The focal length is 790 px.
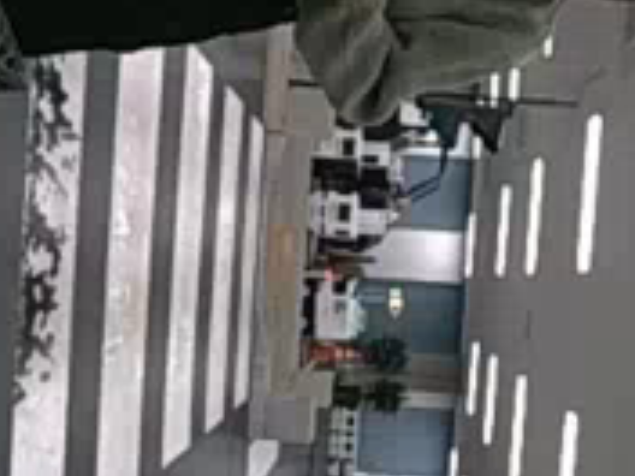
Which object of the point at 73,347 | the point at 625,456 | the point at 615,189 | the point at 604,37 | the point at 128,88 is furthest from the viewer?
the point at 604,37

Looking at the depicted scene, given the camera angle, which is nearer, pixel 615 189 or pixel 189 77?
pixel 189 77

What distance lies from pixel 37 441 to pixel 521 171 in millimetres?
7924

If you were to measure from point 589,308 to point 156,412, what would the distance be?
370.1 cm

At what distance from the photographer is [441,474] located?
448.59 inches

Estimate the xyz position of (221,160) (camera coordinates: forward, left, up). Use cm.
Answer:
(498.4, 60.2, 48.0)

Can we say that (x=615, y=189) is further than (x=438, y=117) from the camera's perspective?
No

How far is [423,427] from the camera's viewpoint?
37.884 feet

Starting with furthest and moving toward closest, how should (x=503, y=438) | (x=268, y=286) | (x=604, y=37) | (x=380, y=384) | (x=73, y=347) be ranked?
(x=380, y=384)
(x=503, y=438)
(x=268, y=286)
(x=604, y=37)
(x=73, y=347)

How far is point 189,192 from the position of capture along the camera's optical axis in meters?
4.248

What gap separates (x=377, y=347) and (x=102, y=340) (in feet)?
29.760

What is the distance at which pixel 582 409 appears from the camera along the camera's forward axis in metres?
5.990

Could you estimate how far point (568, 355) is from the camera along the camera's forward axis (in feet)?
21.929

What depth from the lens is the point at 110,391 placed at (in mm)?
3174

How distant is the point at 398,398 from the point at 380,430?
566 millimetres

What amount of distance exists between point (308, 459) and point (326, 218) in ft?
14.288

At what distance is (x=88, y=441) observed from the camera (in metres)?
2.989

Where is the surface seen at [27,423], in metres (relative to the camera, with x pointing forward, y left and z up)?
(2.450, 0.930, -0.596)

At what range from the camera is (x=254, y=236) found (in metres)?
6.286

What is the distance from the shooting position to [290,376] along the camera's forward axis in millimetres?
7497

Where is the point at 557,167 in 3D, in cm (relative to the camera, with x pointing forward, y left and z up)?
(775.8, -234.5, 67.7)

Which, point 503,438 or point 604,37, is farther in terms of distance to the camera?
point 503,438

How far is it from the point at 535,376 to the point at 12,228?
6620 millimetres
